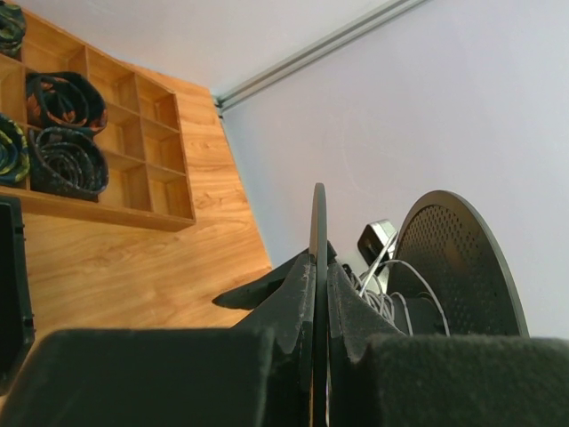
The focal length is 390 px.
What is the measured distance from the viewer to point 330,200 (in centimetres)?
90.8

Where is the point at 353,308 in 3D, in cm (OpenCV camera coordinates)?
(1.7, 2.3, 9.2)

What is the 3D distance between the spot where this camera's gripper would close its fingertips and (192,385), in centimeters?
11.9

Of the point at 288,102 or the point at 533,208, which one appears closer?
the point at 533,208

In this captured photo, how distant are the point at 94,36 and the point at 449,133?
0.669 meters

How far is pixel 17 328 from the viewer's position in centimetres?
36.9

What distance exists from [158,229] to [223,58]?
40.3 centimetres

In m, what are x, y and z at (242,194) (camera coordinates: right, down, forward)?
(-0.095, -0.044, 0.906)

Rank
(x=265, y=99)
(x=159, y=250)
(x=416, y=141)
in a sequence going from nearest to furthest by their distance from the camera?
(x=159, y=250) < (x=416, y=141) < (x=265, y=99)

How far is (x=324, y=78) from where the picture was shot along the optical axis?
2.923ft

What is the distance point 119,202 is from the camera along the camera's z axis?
1.964 feet

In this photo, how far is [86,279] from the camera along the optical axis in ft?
1.701

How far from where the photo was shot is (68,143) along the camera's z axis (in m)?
0.503

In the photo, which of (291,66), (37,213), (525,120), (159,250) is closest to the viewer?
(37,213)

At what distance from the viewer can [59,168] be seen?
0.504 meters

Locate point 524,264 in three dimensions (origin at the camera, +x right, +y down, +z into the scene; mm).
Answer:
(482, 103, 720)

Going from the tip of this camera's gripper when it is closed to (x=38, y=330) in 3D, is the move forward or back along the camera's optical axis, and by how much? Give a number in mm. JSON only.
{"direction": "forward", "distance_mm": 302}

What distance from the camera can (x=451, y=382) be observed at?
0.030 meters

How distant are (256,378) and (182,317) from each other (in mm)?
635

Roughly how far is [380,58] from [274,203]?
0.422 metres

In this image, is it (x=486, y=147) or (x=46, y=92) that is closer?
(x=46, y=92)

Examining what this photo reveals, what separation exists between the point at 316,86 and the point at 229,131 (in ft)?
0.853

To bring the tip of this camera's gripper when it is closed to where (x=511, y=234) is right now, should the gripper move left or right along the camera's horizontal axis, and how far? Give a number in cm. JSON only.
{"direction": "right", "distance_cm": 44.4}

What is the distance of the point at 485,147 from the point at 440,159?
92 millimetres

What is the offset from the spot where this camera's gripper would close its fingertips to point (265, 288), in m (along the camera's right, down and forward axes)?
(-0.031, 0.047, 0.200)

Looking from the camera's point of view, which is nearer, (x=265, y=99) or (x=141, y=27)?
(x=141, y=27)

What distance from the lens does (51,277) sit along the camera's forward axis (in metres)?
0.483
